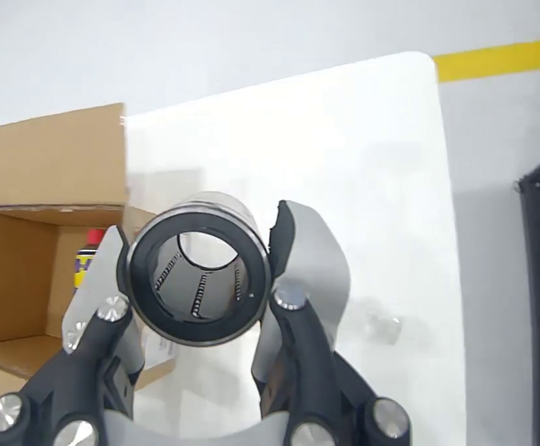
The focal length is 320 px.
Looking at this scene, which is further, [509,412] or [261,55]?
[261,55]

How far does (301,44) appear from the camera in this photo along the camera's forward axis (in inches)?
49.67

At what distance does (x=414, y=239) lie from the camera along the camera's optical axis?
1.381 ft

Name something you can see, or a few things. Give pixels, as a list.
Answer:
- black-rimmed steel bearing sleeve [198,282]

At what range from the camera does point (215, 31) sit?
140.0 cm

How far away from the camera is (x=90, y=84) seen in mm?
1547

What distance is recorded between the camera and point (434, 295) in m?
0.41

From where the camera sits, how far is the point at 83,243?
54.3cm

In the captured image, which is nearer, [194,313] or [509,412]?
[194,313]

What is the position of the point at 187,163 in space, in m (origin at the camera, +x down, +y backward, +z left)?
(-0.102, -0.526, 0.143)

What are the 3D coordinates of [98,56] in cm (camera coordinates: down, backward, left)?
(-92.6, -157.8, 94.3)

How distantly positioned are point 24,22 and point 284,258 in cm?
283.0

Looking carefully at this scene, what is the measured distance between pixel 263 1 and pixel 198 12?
0.33 metres

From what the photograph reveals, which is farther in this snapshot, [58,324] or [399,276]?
[58,324]

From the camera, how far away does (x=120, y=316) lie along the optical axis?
0.269ft

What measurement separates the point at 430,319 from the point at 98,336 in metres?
0.41

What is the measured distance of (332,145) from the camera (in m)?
0.47

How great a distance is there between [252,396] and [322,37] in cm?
127.4
